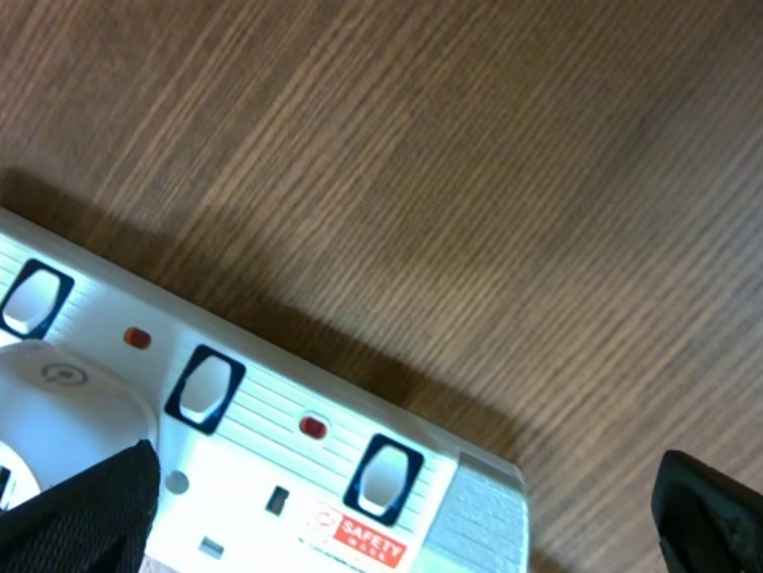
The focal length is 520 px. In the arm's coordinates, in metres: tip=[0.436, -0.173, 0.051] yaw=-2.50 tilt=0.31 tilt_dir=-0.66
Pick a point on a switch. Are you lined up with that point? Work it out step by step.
Switch: pixel (27, 307)
Going straight down, the gripper lands at: (425, 373)
Offset right in the picture: about -0.110 m
Offset up in the picture: about 0.022 m
Picture right, in the arm's axes = (cos(yaw), sin(yaw)) = (cos(-2.50), sin(-2.50)) = (-0.801, -0.598)
Picture up, in the arm's axes = (-sin(yaw), cos(yaw)) = (0.598, -0.801)
Move = offset right * picture right + offset up * picture up = -0.110 * (-0.801, -0.598) + 0.022 * (0.598, -0.801) = (0.101, 0.048) m
New position = tip + move = (0.436, -0.173) + (0.101, 0.048) = (0.537, -0.125) m
Length of the move = sqrt(0.101^2 + 0.048^2) = 0.112 m
Lined up (within 0.02 m)? 0.112 >= 0.02, so no
